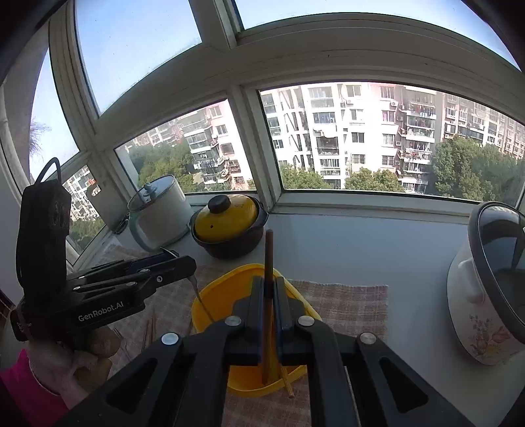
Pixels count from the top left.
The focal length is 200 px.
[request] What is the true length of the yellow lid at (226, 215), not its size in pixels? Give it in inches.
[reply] 5.6
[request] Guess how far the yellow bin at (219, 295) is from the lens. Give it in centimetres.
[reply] 24.3
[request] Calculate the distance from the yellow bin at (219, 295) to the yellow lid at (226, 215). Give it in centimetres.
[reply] 20.0
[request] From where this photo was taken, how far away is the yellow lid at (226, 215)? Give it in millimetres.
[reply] 408
